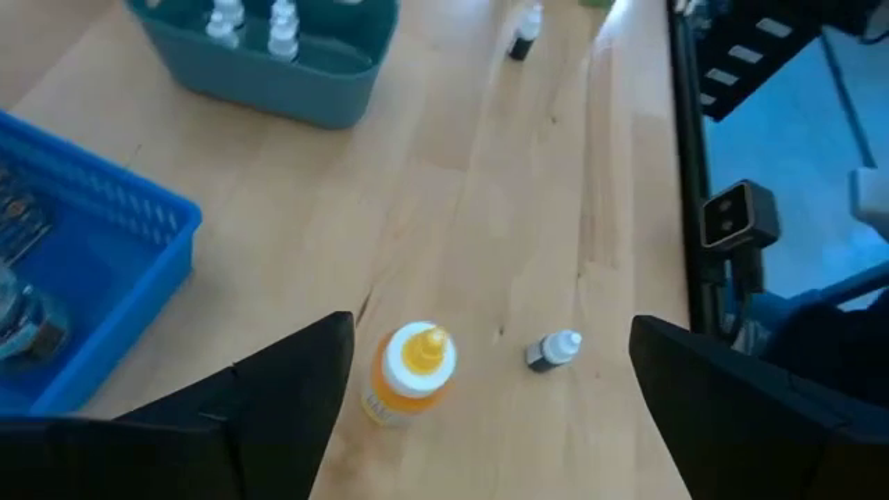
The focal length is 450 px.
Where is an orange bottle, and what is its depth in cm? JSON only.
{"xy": [414, 359], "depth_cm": 16.7}
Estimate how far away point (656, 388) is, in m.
0.094
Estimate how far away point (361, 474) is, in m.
0.234
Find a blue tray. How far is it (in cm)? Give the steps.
Position in the image: (109, 261)
Edges: (17, 263), (190, 263)
Size in pixels = 190 − 17 = 173 px
True size ≈ 9.2 cm
Distance from the camera = focal length × true size / size in pixels = 450 × 9.2 / 173 = 23.9 cm
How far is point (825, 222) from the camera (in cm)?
175.6
